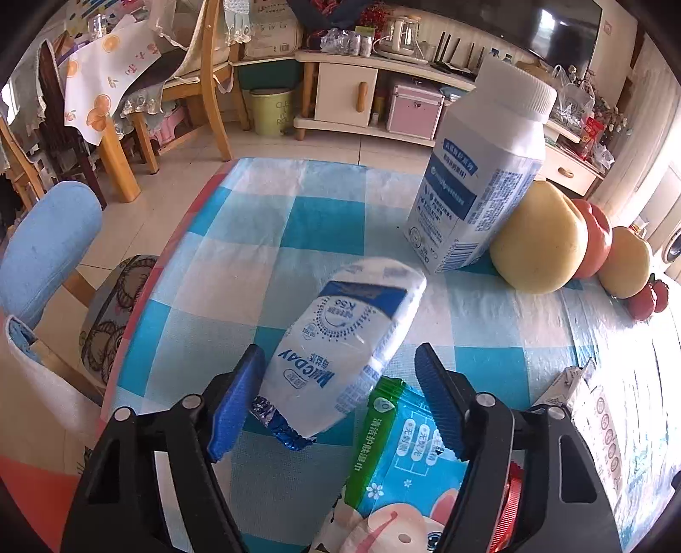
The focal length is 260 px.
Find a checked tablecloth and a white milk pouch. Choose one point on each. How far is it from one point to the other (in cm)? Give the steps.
Checked tablecloth: pixel (307, 230), depth ≈ 17.5 cm
White milk pouch: pixel (345, 353), depth ≈ 10.6 cm
Gap across the image ≈ 7.0 cm
Depth gap = 17.5 - 10.6 = 6.9 cm
Distance = √(gap across the image² + depth gap²) = √(7.0² + 6.9²) = 9.8 cm
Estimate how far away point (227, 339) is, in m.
0.127
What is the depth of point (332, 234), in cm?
17.5
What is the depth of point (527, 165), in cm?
9.2
